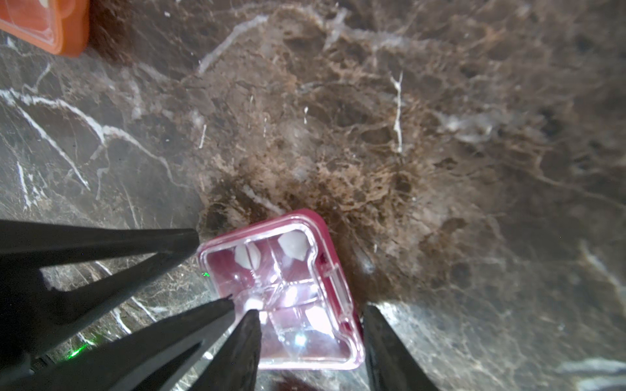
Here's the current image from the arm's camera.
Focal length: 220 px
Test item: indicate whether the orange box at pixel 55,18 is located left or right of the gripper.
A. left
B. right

A. left

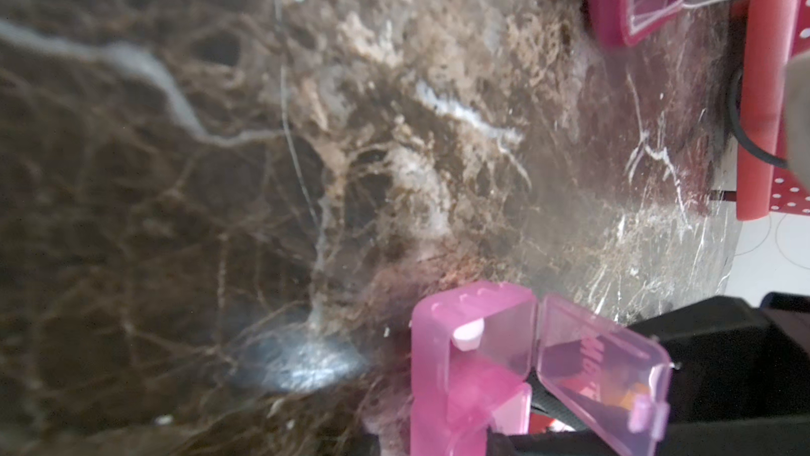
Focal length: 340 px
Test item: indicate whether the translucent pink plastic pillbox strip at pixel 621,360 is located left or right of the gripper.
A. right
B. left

A. right

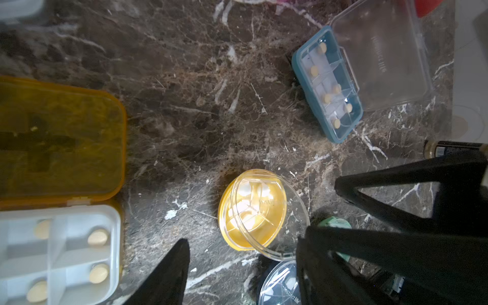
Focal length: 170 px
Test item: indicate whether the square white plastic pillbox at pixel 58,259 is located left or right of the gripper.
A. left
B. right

A. left

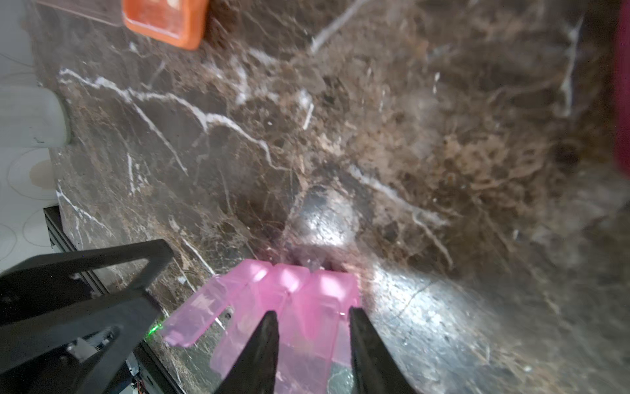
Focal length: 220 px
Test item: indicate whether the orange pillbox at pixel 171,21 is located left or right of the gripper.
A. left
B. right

A. left

